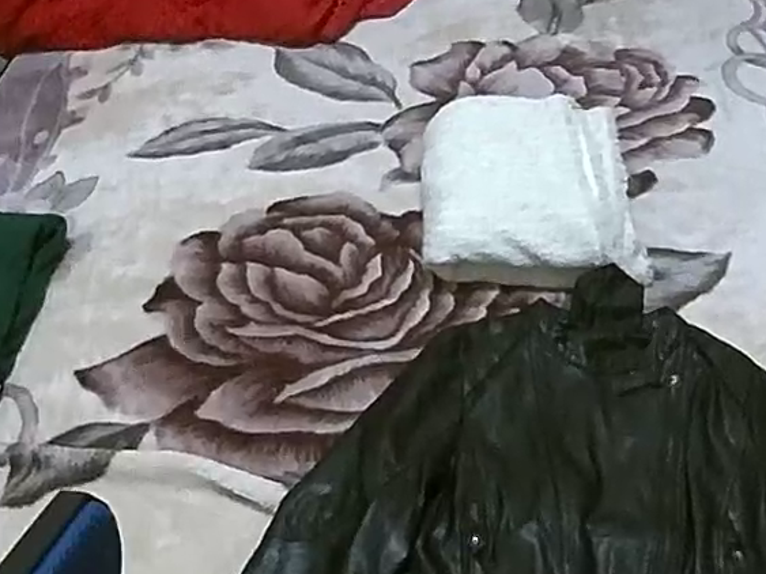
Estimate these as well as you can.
Up or down: where is the white garment seen at (521,182) in the image relative to the black leather garment seen at (566,514)?
a. down
b. up
=> b
Does the width of the white garment seen at (521,182) fall short of 10cm?
a. No
b. Yes
=> a
